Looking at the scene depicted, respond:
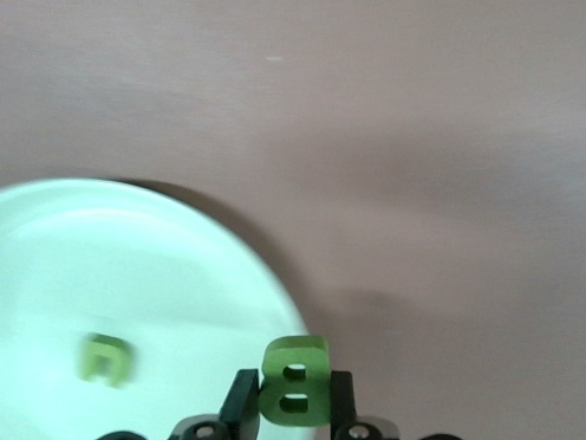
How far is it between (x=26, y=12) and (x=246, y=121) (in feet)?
0.351

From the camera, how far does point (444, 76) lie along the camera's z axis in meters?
0.204

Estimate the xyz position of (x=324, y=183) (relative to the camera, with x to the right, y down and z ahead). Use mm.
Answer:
(15, -17, 218)

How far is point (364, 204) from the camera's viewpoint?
218mm

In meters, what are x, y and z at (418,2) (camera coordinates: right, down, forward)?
(0.055, -0.094, 0.200)

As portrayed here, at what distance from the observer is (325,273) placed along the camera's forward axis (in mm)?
227

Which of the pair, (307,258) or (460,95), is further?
(307,258)

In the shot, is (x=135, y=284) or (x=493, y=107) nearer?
(x=493, y=107)

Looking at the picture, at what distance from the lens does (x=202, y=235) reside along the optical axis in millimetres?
214

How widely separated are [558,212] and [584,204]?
0.042ft

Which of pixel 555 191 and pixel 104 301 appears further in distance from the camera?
pixel 104 301

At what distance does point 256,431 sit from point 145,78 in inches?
6.25

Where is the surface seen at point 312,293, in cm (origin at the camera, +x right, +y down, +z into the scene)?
(1.0, 3.7, 22.9)

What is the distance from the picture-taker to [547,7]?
0.196 metres

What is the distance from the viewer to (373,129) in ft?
0.694

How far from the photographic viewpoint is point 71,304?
0.775 feet

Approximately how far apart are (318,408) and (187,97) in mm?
146

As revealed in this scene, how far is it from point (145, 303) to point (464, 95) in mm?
183

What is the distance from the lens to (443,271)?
0.728 ft

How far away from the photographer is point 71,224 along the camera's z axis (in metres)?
0.225

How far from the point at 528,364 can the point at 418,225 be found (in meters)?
0.097
